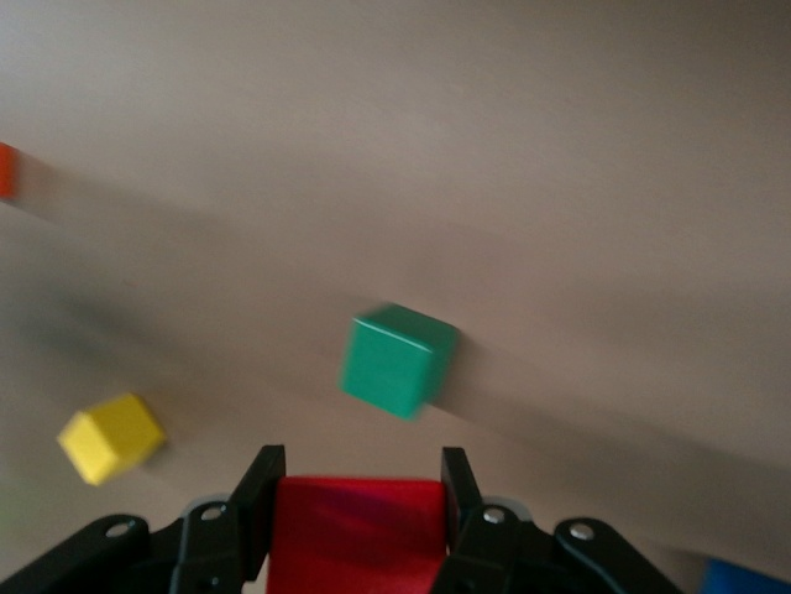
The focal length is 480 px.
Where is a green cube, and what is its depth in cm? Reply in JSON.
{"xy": [399, 360], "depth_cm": 26.8}
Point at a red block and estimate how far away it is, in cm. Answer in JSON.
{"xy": [359, 535], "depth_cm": 13.8}
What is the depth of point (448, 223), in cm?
29.7
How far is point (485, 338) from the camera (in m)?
0.298
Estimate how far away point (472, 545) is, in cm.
10.4
